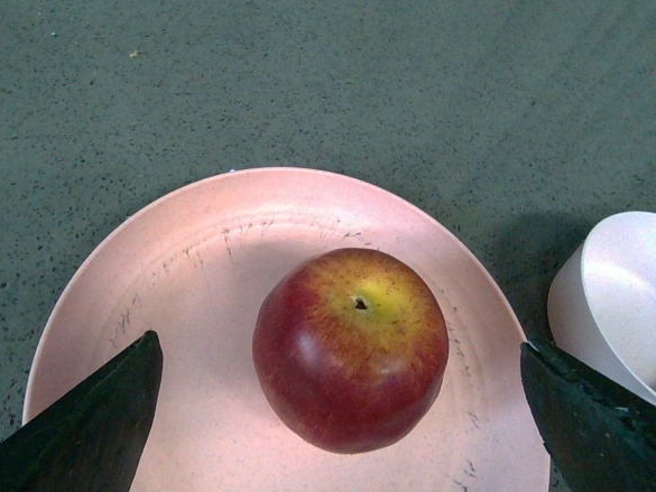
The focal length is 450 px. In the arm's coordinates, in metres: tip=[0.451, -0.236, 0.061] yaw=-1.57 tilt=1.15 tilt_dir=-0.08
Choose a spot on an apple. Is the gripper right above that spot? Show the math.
Apple: pixel (350, 342)
Going straight down, the gripper lands at: (260, 456)
Gap right in the picture ≈ 0.018 m
Gap up in the picture ≈ 0.024 m
Picture right, in the arm's axes = (cos(yaw), sin(yaw)) = (cos(-1.57), sin(-1.57)) = (0.001, -1.000)
Picture up, in the arm's axes = (-sin(yaw), cos(yaw)) = (1.000, 0.001)
Move = gap right × picture right + gap up × picture up = 0.018 × (0.001, -1.000) + 0.024 × (1.000, 0.001) = (0.024, -0.018) m
Target = tip + move = (0.451, -0.236) + (0.024, -0.018) = (0.475, -0.254) m
Distance to move = √(0.024² + (-0.018)²) = 0.030 m
Lined up (within 0.02 m)? 0.030 ≥ 0.02, so no
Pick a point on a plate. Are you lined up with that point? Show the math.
Plate: pixel (188, 269)
Going straight down, the gripper lands at: (260, 456)
Gap right in the picture ≈ -0.044 m
Gap up in the picture ≈ 0.087 m
Picture right, in the arm's axes = (cos(yaw), sin(yaw)) = (cos(-1.57), sin(-1.57)) = (0.001, -1.000)
Picture up, in the arm's axes = (-sin(yaw), cos(yaw)) = (1.000, 0.001)
Move = gap right × picture right + gap up × picture up = -0.044 × (0.001, -1.000) + 0.087 × (1.000, 0.001) = (0.087, 0.044) m
Target = tip + move = (0.451, -0.236) + (0.087, 0.044) = (0.538, -0.192) m
Distance to move = √(0.087² + 0.044²) = 0.097 m
Lined up (within 0.02 m)? 0.097 ≥ 0.02, so no
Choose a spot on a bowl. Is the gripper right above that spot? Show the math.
Bowl: pixel (602, 294)
Going straight down, the gripper lands at: (260, 456)
Gap right in the picture ≈ 0.201 m
Gap up in the picture ≈ 0.098 m
Picture right, in the arm's axes = (cos(yaw), sin(yaw)) = (cos(-1.57), sin(-1.57)) = (0.001, -1.000)
Picture up, in the arm's axes = (-sin(yaw), cos(yaw)) = (1.000, 0.001)
Move = gap right × picture right + gap up × picture up = 0.201 × (0.001, -1.000) + 0.098 × (1.000, 0.001) = (0.098, -0.201) m
Target = tip + move = (0.451, -0.236) + (0.098, -0.201) = (0.549, -0.437) m
Distance to move = √(0.098² + (-0.201)²) = 0.224 m
Lined up (within 0.02 m)? 0.224 ≥ 0.02, so no
